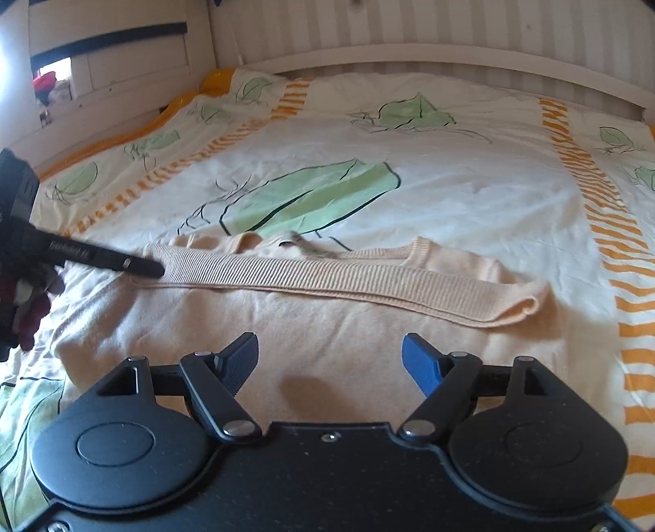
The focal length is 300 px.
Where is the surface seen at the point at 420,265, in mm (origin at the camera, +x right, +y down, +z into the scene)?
(71, -2, 236)

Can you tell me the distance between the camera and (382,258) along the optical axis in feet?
0.846

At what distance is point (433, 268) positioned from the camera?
0.761 feet

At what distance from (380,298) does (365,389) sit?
0.067 m

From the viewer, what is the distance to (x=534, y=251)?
249 mm

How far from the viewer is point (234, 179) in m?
0.529

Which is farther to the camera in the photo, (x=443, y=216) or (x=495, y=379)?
(x=443, y=216)

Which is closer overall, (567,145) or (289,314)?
(289,314)

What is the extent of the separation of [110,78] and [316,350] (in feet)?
4.136

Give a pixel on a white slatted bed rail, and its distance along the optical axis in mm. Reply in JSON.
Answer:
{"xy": [430, 53], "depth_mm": 811}

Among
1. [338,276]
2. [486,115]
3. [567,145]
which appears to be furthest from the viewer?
[486,115]

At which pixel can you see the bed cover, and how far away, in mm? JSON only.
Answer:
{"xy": [471, 184], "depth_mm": 374}

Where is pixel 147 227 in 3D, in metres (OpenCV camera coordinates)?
(-0.283, -0.062, 0.408)

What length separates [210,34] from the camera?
1061mm

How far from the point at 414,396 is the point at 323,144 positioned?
0.584 m

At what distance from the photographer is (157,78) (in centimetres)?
93.8

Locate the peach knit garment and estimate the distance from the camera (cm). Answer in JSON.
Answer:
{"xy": [328, 327], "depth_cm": 19.6}

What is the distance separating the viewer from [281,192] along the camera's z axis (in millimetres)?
458

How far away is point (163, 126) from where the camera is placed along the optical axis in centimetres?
84.5

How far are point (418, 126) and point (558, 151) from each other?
35.5cm
